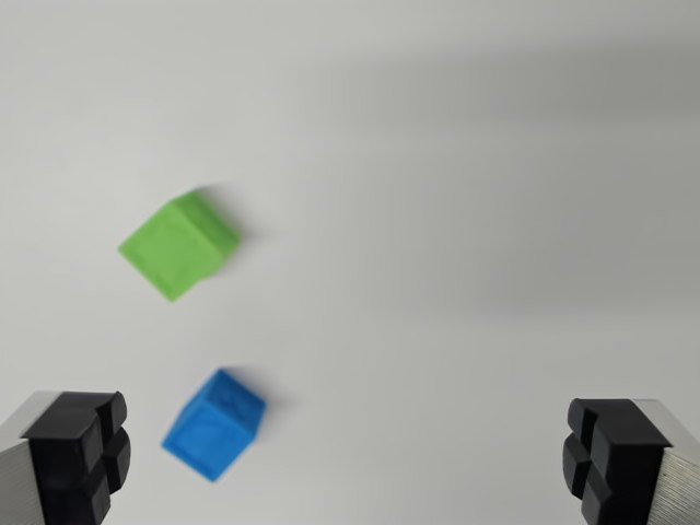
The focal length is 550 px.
Teleop here, how wide is the green cube near (x=179, y=246) so I can set the jaws? 8.0 centimetres
Estimate how far the white tabletop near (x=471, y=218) lies from the blue cube near (x=213, y=424) in the physical scene. 26.0 centimetres
